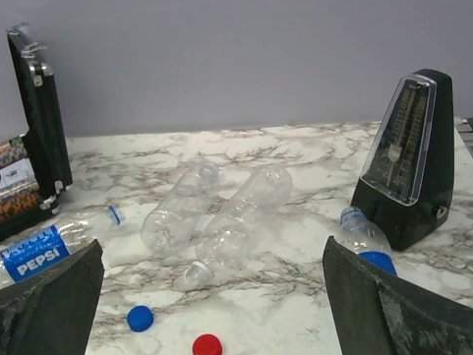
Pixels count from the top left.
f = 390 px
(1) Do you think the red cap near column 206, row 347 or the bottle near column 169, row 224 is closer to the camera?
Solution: red cap
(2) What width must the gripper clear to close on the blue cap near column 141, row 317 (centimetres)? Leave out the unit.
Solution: 3.0
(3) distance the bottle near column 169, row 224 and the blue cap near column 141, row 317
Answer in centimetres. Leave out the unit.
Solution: 12.2
